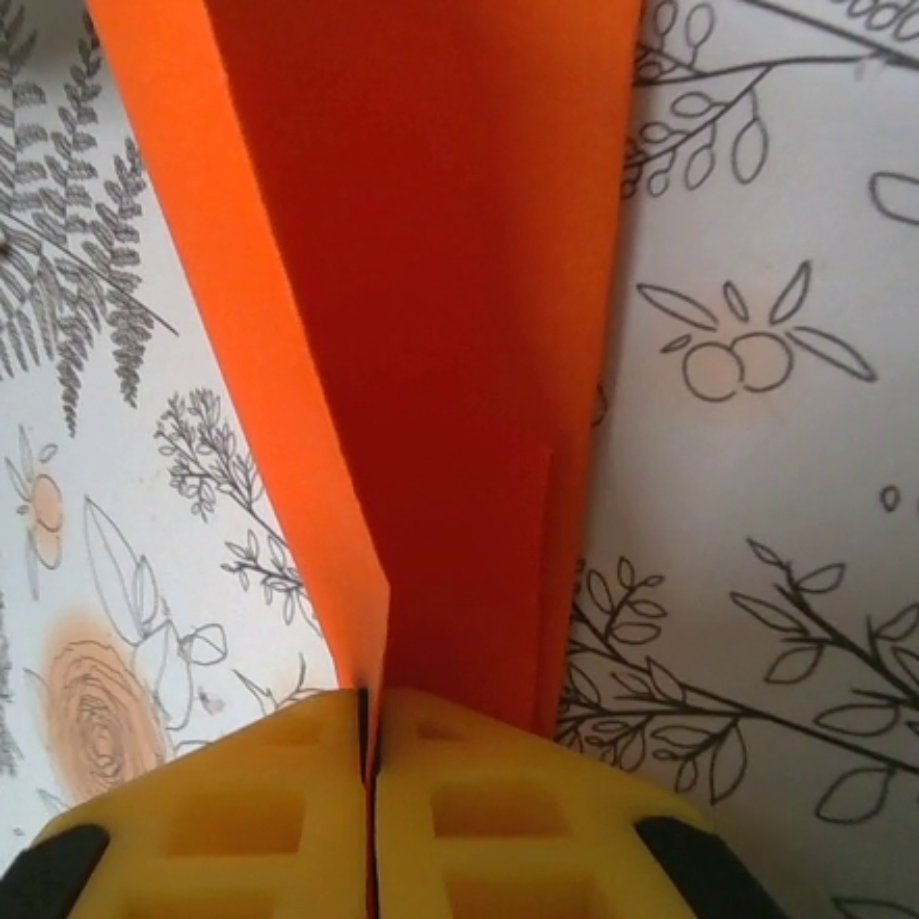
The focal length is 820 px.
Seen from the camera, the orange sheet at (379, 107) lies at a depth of 3.0 in.
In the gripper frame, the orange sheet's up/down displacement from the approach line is 2.6 in up.
